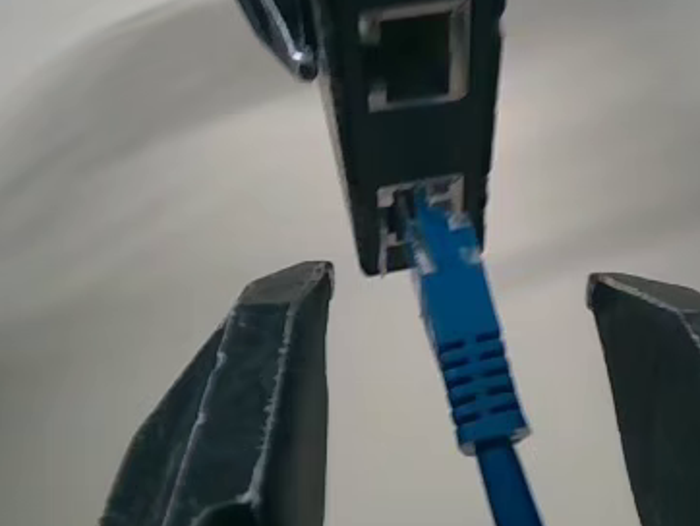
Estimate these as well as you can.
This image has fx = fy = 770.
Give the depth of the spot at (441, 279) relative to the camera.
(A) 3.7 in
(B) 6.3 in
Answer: (A)
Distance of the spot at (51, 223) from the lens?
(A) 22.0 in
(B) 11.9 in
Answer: (B)
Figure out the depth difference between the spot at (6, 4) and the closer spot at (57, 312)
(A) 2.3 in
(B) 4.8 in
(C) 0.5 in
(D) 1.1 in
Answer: (B)
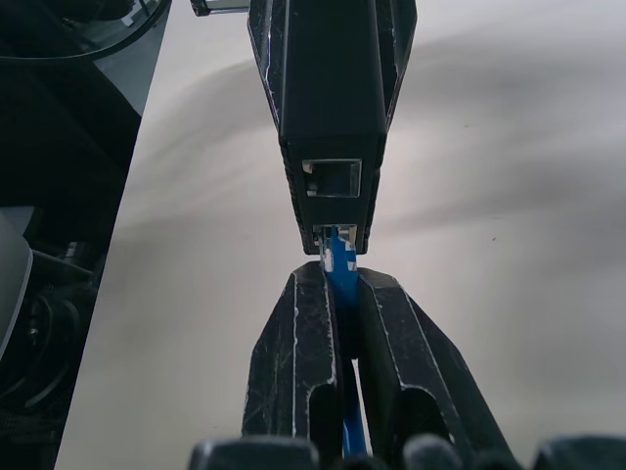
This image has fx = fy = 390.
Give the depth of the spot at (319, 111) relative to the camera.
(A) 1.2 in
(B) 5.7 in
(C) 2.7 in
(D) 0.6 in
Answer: (C)
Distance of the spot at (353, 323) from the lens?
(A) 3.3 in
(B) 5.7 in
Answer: (A)
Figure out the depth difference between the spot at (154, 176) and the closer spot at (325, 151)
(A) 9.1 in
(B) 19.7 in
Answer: (A)
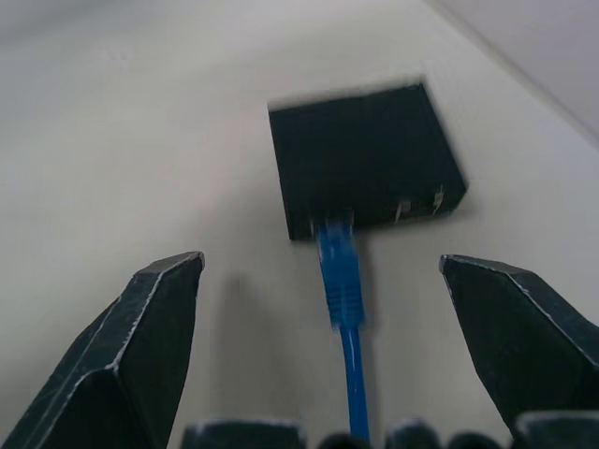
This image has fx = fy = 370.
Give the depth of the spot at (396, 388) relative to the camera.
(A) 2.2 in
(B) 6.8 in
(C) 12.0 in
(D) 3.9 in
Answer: (D)
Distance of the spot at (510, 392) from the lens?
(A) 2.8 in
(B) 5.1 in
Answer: (A)
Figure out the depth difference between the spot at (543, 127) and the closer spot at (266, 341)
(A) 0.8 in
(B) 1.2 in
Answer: (B)
